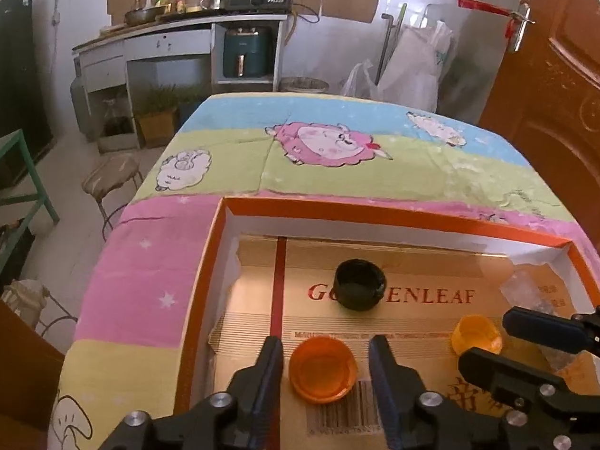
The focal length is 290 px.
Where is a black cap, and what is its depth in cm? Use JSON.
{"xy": [360, 285], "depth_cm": 16.7}
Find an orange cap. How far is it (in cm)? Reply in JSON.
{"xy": [323, 375], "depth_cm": 12.6}
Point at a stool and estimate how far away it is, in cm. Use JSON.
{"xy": [110, 177], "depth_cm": 79.1}
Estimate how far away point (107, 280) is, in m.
0.150
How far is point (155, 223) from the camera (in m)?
0.186
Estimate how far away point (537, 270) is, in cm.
21.1
